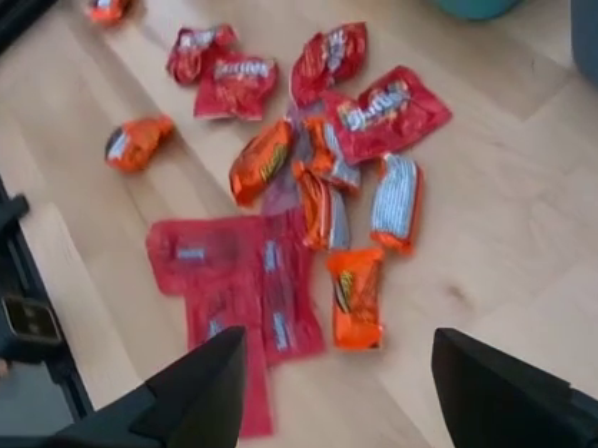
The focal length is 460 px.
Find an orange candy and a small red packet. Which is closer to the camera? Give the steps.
Orange candy: at (355, 265), depth ≈ 30.1 cm
Small red packet: at (384, 120), depth ≈ 33.2 cm
Depths: 30.1 < 33.2
Closer to the camera: orange candy
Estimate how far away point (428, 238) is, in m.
0.306
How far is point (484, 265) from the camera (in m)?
0.288
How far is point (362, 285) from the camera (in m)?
0.294
